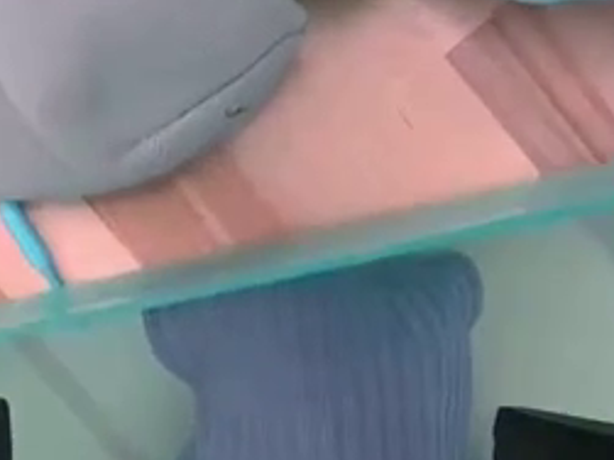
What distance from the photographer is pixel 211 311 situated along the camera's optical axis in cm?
16.3

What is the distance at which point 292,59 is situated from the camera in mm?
198

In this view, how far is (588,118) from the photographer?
19.8cm

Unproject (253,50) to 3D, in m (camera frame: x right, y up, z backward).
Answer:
(-0.013, 0.039, -0.179)

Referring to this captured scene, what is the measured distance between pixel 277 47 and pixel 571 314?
3.79 inches

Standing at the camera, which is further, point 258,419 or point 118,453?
point 118,453

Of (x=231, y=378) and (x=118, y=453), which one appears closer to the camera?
(x=231, y=378)

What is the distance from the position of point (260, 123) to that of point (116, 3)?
47 mm

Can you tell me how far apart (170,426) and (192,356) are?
0.06 metres

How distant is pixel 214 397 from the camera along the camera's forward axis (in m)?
0.17

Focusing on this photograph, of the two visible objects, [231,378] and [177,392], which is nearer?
[231,378]

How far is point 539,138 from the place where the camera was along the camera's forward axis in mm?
199

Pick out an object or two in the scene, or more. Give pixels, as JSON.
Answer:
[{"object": "tray", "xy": [125, 324]}]

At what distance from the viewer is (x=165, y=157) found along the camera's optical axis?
0.632 ft

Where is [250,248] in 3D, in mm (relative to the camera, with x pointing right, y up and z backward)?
(-14, -5, -195)

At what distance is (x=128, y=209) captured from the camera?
206 millimetres

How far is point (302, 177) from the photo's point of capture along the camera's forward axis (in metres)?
0.20

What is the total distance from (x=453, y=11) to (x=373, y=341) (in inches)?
3.15
